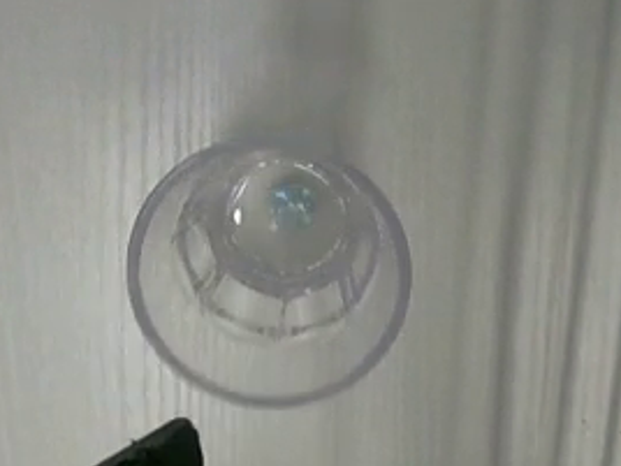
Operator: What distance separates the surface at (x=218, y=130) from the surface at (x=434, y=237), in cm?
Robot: 7.0 centimetres
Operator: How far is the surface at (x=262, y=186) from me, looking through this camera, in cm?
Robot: 27.3 centimetres
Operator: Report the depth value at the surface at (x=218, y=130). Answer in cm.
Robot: 27.0 centimetres
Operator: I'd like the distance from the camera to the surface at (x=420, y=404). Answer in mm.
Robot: 287 millimetres
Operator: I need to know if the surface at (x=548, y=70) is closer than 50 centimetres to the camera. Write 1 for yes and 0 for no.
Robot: 1
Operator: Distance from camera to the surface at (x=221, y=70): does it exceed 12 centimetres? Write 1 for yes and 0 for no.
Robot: 1
